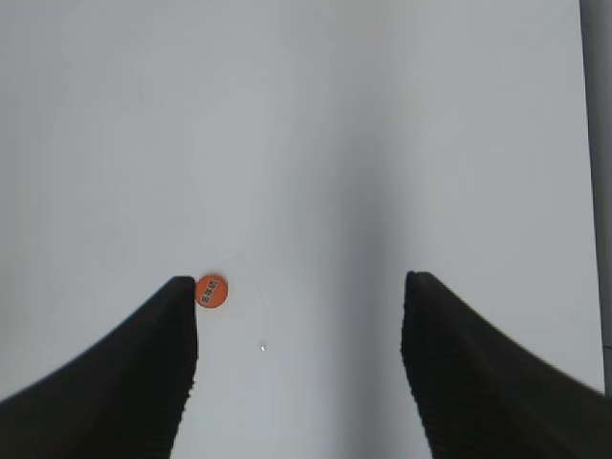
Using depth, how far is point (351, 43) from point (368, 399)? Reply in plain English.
The Euclidean distance from point (351, 43) to point (368, 399) measures 345mm.
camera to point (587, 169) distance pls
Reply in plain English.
From the viewpoint of this photo, point (587, 169) is 461mm away.
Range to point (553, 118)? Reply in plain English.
From the viewpoint of this photo, point (553, 118) is 469mm away.
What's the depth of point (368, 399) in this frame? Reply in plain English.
Point (368, 399) lies at roughly 426mm from the camera.
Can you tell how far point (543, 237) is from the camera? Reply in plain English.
The camera is separated from point (543, 237) by 451mm.
